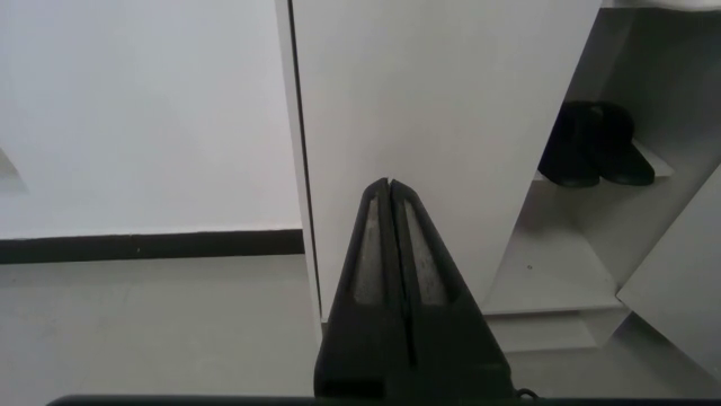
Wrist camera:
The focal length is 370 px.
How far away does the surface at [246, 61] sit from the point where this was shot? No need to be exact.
55 cm
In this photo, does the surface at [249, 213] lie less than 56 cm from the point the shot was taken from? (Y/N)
N
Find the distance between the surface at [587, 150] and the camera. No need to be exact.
50 cm
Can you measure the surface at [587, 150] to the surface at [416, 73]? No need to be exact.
33 cm
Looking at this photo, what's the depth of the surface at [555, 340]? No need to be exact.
66 cm
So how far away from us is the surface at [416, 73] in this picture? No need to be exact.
30 cm
